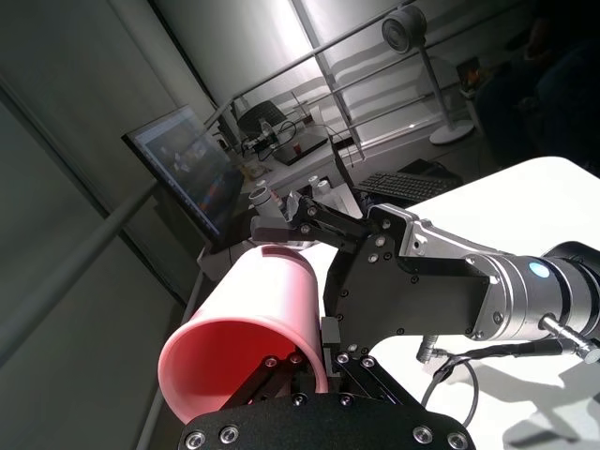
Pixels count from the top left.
Tell me how far into the scene point (x=106, y=320) sits, measured from the camera. [metres] Answer: Around 1.06 m.
how far point (x=265, y=108) from point (x=57, y=109)
[metres] Answer: roughly 1.89 m
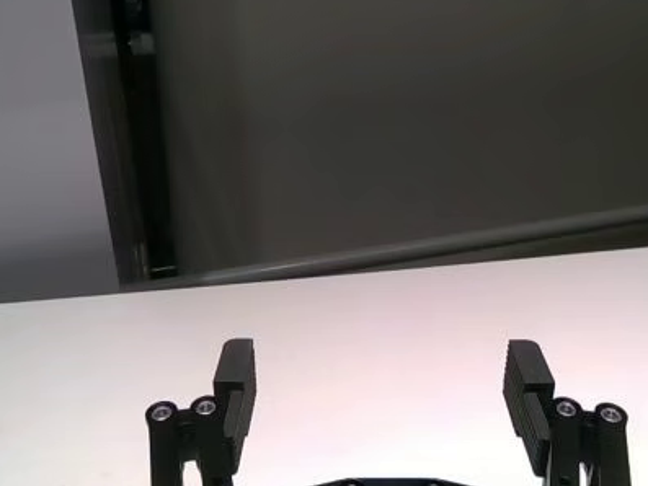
Tell me how far into the scene point (x=575, y=131) sits, measured from the camera. [metres] Answer: Around 0.98 m.
how far point (x=498, y=118) from point (x=191, y=224)
[metres] Answer: roughly 0.48 m
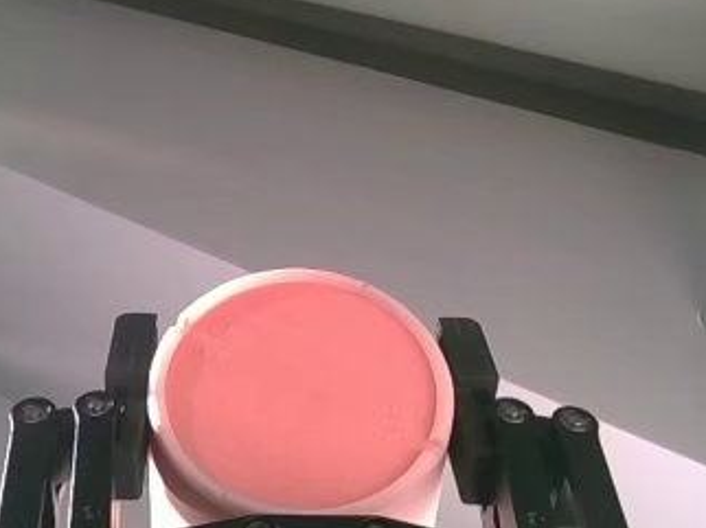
Tell me how far into the scene point (x=558, y=53) sits, measured from the camera. [metres] Answer: Around 0.91 m.
how far point (x=415, y=31) from point (x=327, y=130)
[metres] Answer: roughly 0.17 m
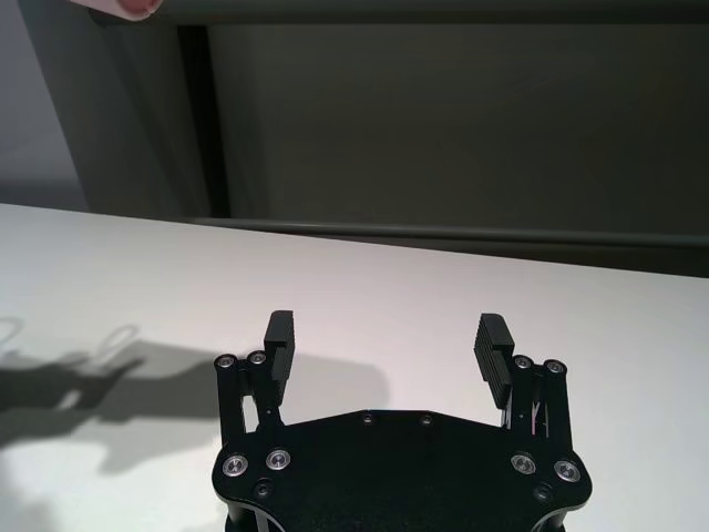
Tell me how far into the scene point (x=175, y=293) sits, measured from the camera. [metres] Answer: Around 0.39 m.
how far point (x=464, y=115) from point (x=175, y=293)
[metres] Answer: roughly 0.67 m
